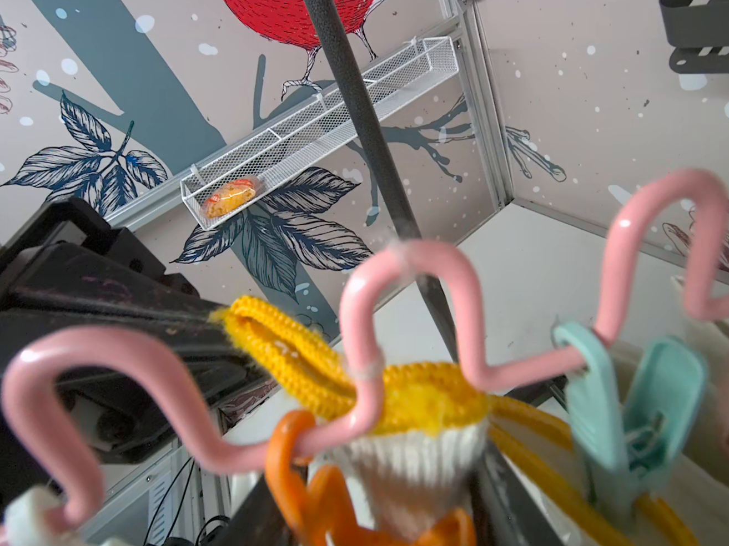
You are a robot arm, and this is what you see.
The orange peg located at 333,515 is how far from the camera (millimeters)? Answer in JSON.
Answer:
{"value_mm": 75}
How far to the side of the end effector does the orange peg located at 333,515 lie (millimeters)? Answer in JSON. Positive means left.
Answer:
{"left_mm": 10}
